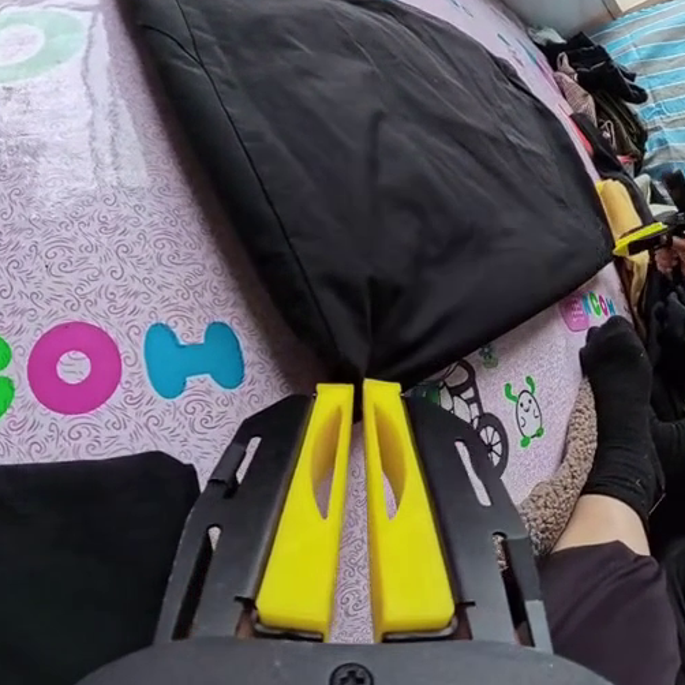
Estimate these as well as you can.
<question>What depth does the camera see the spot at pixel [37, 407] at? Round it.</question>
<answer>About 15 centimetres from the camera.</answer>
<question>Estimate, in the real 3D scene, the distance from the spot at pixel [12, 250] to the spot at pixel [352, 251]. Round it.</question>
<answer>approx 20 centimetres</answer>
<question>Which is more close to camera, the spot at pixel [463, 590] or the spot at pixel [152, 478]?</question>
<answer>The spot at pixel [463, 590] is closest.</answer>
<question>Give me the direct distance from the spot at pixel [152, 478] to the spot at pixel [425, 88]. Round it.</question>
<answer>roughly 44 centimetres</answer>
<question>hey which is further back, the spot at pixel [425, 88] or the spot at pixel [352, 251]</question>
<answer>Farther: the spot at pixel [425, 88]</answer>
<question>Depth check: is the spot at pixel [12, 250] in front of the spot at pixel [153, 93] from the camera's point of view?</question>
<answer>Yes.</answer>
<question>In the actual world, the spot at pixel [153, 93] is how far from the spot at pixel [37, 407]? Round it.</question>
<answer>It's about 23 centimetres.</answer>
